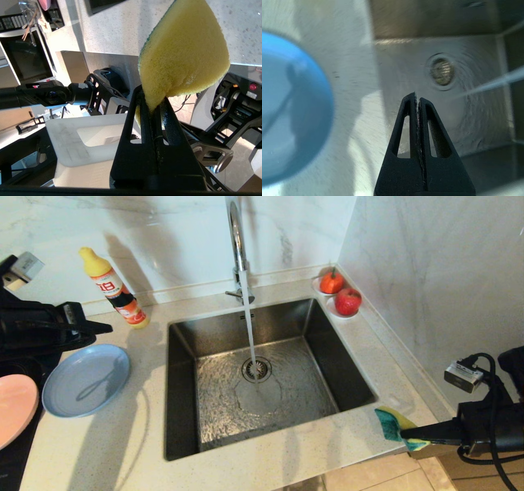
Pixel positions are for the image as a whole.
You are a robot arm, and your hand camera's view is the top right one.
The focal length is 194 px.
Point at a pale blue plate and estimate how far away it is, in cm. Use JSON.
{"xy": [263, 109], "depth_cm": 25.0}
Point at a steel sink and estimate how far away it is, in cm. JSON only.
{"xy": [503, 118], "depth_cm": 66.7}
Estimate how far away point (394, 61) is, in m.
0.548
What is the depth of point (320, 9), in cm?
29.2
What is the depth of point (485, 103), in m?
0.648
